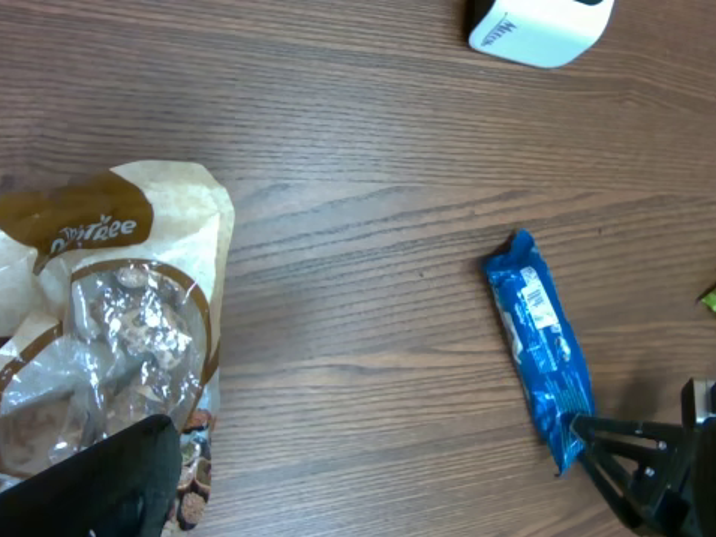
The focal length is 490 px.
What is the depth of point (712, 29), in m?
0.47
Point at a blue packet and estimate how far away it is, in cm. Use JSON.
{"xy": [548, 354], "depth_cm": 37.3}
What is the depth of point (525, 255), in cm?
37.5
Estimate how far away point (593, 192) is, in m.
0.42
